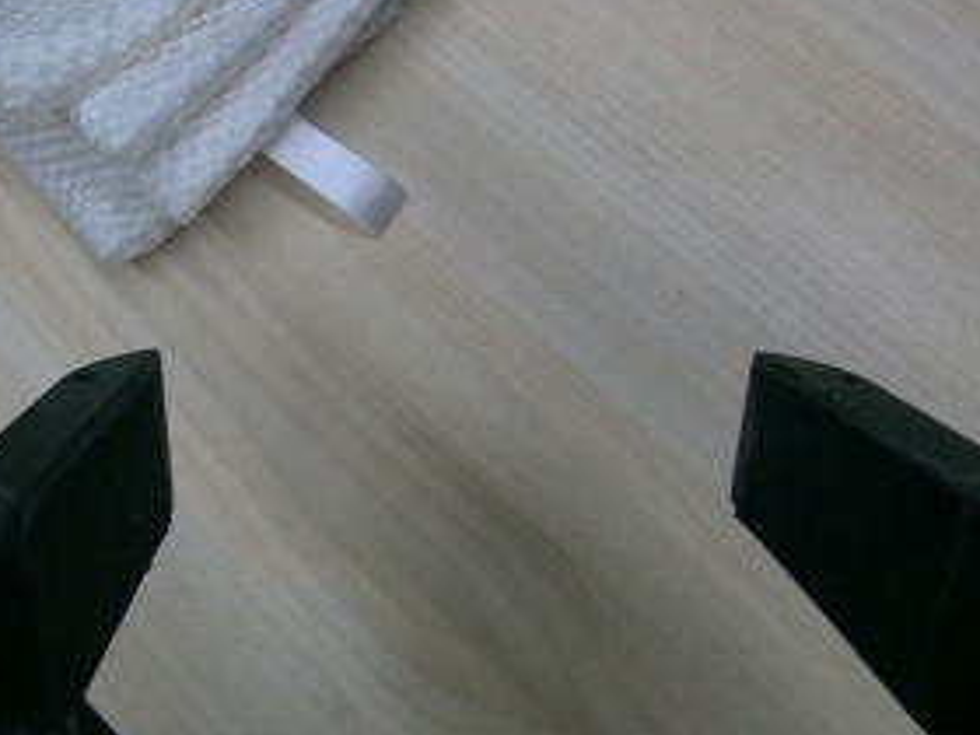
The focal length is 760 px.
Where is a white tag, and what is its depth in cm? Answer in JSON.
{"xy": [337, 169], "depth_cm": 15.0}
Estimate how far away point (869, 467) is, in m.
0.076
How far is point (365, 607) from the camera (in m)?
0.141
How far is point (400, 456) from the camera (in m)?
0.144
